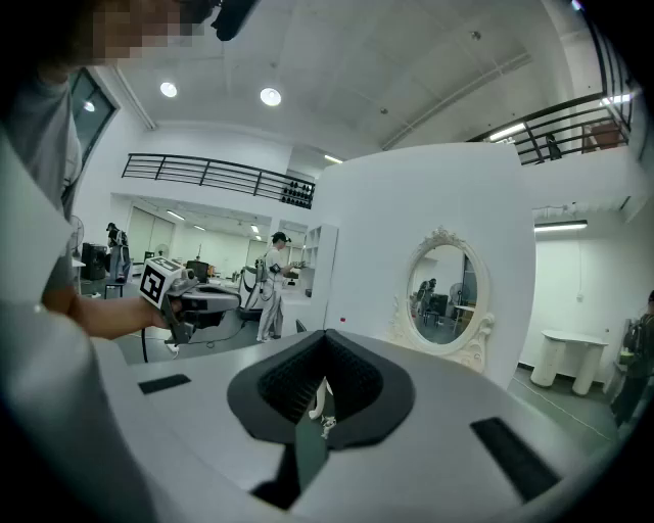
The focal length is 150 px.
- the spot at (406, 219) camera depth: 1.1 m
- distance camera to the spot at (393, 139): 4.1 m
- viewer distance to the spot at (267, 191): 3.8 m
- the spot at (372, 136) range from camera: 4.3 m
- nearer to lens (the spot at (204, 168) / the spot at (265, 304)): The spot at (265, 304)
